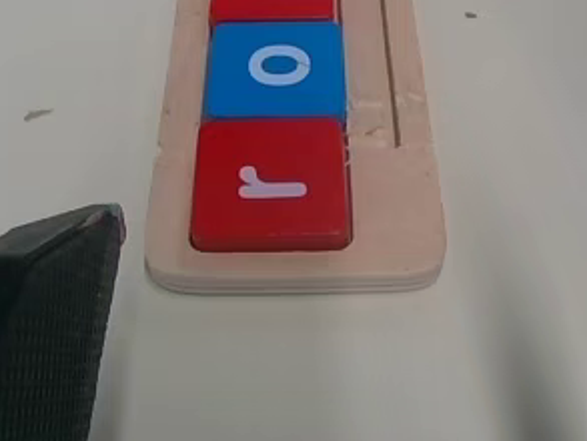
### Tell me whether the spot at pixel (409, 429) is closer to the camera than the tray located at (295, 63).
Yes.

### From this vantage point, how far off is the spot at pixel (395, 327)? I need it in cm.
Approximately 17.2 cm.

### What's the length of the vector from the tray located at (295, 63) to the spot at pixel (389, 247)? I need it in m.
Approximately 0.056 m.

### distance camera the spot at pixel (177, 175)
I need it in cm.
Approximately 19.1 cm.

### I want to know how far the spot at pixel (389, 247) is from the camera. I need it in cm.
Approximately 17.8 cm.

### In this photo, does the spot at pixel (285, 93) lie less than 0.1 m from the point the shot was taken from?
No.

